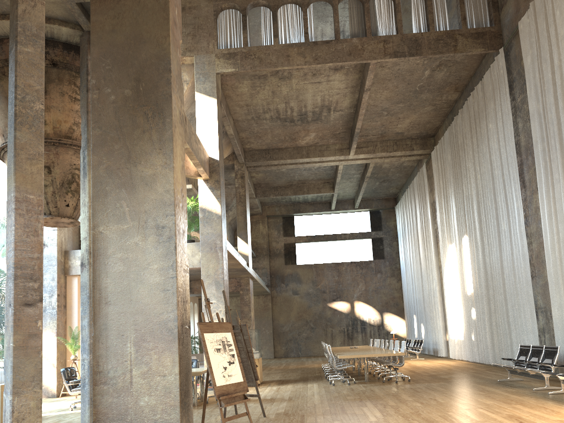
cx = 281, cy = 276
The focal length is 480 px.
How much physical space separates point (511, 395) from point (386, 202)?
2184 cm

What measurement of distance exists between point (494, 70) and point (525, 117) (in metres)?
2.22

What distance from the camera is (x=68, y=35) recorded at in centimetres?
787

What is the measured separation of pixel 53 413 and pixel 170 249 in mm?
5854

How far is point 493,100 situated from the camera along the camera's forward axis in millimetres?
13713

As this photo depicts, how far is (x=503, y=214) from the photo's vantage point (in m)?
13.6

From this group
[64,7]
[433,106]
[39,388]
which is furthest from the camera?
[433,106]

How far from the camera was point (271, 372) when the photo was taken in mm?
18088

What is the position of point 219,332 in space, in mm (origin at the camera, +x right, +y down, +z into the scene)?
(-805, 721, 6235)

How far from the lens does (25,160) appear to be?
560cm

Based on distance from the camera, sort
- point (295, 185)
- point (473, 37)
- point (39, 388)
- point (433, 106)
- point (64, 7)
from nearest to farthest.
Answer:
1. point (39, 388)
2. point (64, 7)
3. point (473, 37)
4. point (433, 106)
5. point (295, 185)

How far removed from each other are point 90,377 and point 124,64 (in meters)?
4.40

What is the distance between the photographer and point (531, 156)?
1205cm

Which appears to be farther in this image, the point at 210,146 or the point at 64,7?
the point at 210,146

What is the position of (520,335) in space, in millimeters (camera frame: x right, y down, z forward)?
(6369, 1571, 12941)

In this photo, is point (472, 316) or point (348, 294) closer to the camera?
point (472, 316)

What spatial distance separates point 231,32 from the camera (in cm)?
1414

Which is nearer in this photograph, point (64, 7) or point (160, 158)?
point (160, 158)

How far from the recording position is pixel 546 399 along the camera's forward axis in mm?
8343

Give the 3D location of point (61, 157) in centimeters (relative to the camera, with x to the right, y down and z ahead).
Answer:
(-390, -212, 857)

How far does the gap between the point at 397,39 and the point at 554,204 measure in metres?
6.39

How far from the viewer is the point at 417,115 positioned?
1844cm

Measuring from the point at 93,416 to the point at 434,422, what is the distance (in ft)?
14.9
